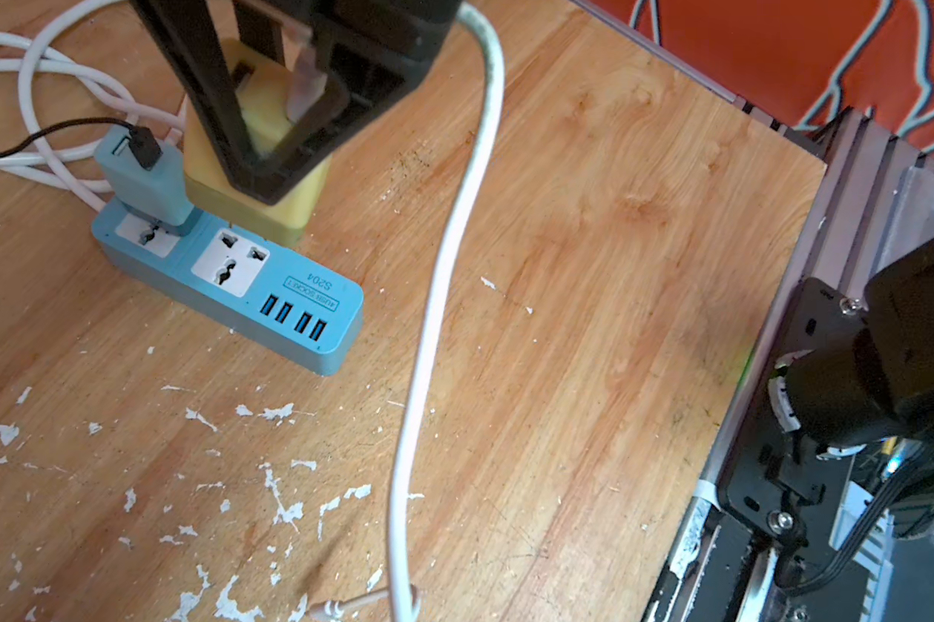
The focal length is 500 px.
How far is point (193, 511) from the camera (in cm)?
27.3
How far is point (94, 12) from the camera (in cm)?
37.8
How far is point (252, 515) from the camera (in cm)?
27.6
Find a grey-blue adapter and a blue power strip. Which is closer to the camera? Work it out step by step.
Grey-blue adapter: at (142, 176), depth ≈ 25.2 cm
Blue power strip: at (229, 282), depth ≈ 28.8 cm
Compare the depths: 25.2 < 28.8
Answer: grey-blue adapter
